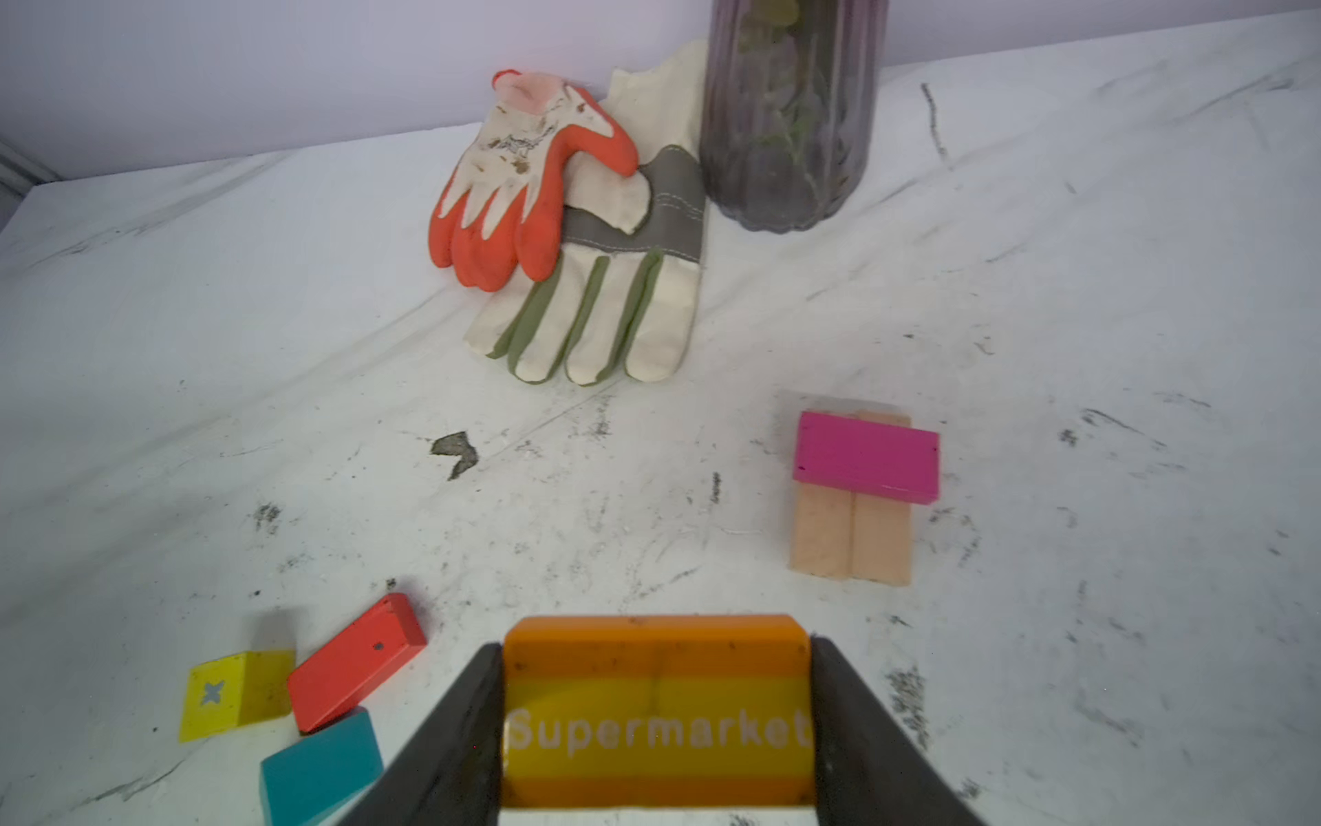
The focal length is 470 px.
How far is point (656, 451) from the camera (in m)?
0.257
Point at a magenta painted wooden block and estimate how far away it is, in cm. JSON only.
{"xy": [864, 457], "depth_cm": 20.9}
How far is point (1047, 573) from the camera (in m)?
0.207
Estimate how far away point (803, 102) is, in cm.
23.6
